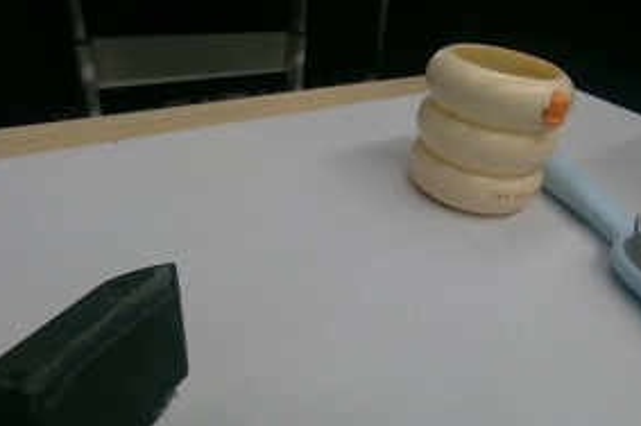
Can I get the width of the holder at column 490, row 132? I'd estimate 96 millimeters.
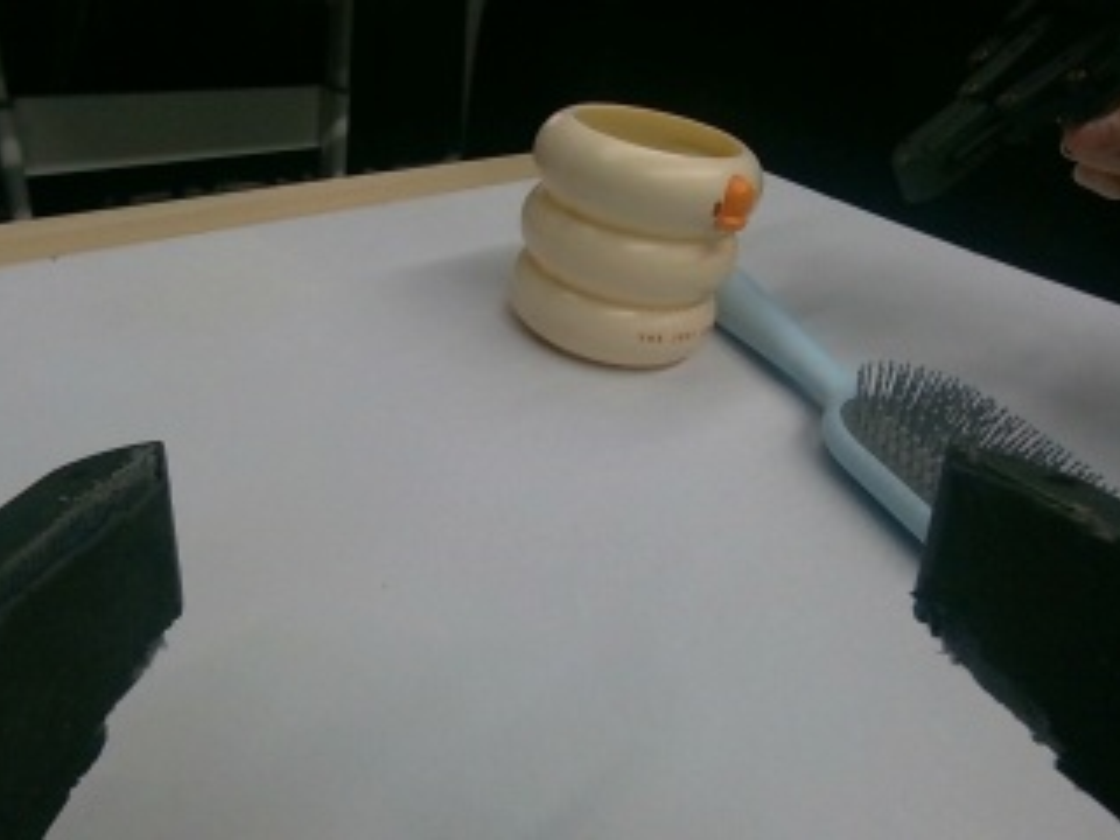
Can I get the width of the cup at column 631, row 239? I'd estimate 94 millimeters.
